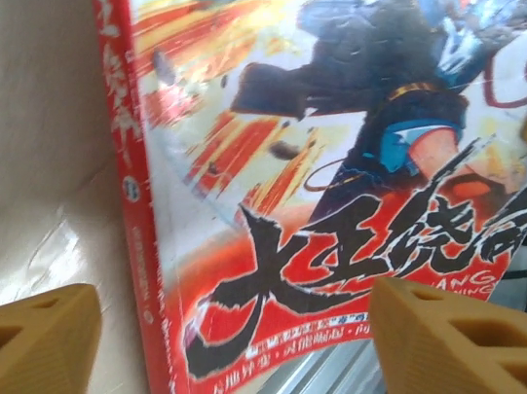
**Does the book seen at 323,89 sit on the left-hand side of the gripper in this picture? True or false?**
False.

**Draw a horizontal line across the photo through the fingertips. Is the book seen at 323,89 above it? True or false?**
True.

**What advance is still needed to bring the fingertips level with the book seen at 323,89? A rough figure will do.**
Approx. 3 cm.

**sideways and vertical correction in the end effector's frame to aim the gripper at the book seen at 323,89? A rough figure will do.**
Right by 3 cm / up by 4 cm.

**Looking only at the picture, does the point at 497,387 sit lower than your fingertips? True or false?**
True.

